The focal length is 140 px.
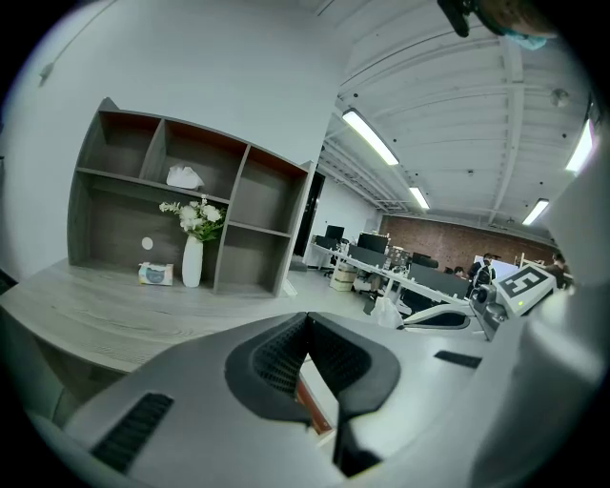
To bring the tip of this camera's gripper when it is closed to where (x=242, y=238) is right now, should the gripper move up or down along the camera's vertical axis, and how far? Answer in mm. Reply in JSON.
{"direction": "up", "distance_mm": 78}

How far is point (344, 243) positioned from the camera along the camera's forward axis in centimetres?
326.2

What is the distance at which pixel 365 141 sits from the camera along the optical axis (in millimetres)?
2119

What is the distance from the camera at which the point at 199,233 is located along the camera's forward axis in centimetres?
41.5

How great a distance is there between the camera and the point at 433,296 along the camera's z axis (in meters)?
1.425

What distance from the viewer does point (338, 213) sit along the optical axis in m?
4.275

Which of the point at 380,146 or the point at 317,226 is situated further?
the point at 317,226

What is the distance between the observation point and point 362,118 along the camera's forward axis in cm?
127.0

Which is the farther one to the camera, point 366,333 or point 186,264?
point 186,264

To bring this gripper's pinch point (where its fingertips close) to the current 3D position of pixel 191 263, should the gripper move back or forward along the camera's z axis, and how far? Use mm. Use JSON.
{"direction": "forward", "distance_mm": 321}

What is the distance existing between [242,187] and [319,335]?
596 mm

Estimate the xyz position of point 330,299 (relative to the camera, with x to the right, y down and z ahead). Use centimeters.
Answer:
(43.2, 96.1, 239.7)

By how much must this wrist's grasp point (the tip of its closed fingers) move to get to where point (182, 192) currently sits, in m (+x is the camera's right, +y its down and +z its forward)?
(-0.372, -0.210, 0.227)

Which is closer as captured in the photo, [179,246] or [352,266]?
[179,246]

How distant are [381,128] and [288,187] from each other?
2262mm

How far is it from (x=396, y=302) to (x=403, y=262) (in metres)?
0.749

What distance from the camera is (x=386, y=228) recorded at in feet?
17.259

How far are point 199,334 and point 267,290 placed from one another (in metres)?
0.371

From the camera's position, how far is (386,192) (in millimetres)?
3827

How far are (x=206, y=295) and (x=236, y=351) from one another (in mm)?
513

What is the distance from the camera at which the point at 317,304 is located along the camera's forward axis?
83.71 inches

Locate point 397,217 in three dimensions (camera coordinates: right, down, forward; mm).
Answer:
(3527, -1027, 4909)

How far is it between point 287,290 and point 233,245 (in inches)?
27.11

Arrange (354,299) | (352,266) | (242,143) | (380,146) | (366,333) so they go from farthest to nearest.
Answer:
(352,266), (354,299), (380,146), (242,143), (366,333)

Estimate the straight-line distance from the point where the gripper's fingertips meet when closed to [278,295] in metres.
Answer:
0.531

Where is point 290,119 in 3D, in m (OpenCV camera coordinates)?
(-0.072, -0.595, 0.556)

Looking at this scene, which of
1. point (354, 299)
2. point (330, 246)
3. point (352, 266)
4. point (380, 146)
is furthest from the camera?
point (330, 246)
